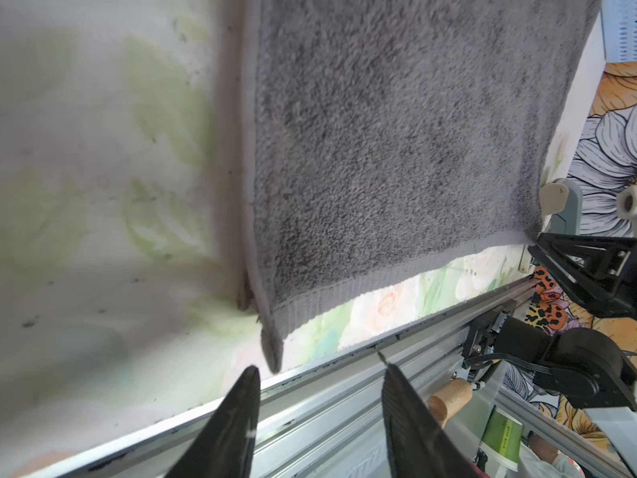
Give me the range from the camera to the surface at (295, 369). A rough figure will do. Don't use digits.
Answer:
One hundred sixty-four millimetres.
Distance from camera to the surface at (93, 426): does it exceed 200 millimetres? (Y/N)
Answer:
N.
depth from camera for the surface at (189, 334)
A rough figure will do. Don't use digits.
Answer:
One hundred ten millimetres.
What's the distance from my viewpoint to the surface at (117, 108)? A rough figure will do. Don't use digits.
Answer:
Seventy-six millimetres.
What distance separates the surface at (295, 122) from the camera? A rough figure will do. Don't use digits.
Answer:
Ninety-nine millimetres.
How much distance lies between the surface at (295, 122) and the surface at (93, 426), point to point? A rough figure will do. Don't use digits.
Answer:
One hundred twenty-three millimetres.
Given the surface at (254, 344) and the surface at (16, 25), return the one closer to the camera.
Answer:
The surface at (16, 25).
